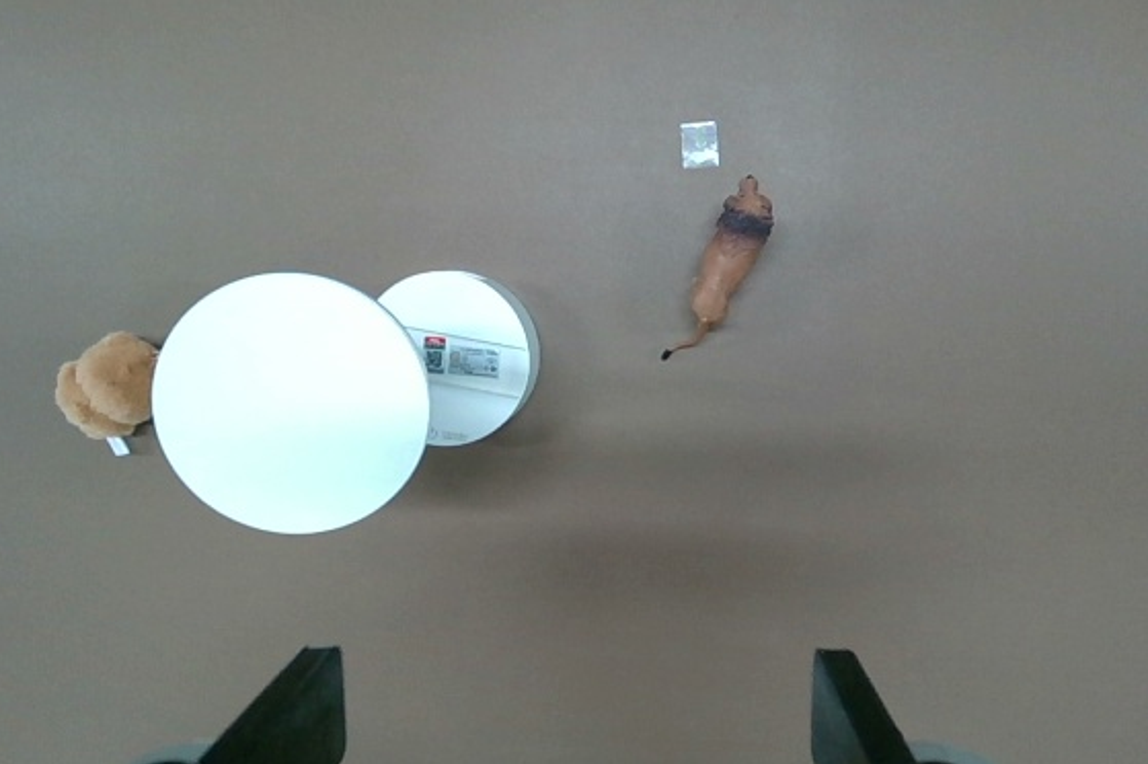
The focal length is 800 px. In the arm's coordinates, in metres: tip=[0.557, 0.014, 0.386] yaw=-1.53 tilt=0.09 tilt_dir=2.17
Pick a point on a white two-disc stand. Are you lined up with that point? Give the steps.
White two-disc stand: pixel (292, 401)
Spot straight below the gripper: (657, 379)
Error right in the picture ≈ -0.149 m
Error up in the picture ≈ 0.025 m (as if seen from straight overhead; perspective puts the point's pixel below the landing spot)
Picture right, in the arm's axes = (cos(yaw), sin(yaw)) = (cos(-1.53), sin(-1.53)) = (0.041, -0.999)
Picture up, in the arm's axes = (-sin(yaw), cos(yaw)) = (0.999, 0.041)
Move = error right × picture right + error up × picture up = -0.149 × (0.041, -0.999) + 0.025 × (0.999, 0.041) = (0.019, 0.150) m
New position = tip + move = (0.557, 0.014) + (0.019, 0.150) = (0.576, 0.164) m
Length of the move = √(0.019² + 0.150²) = 0.151 m
Lined up (within 0.02 m)? 0.151 ≥ 0.02, so no
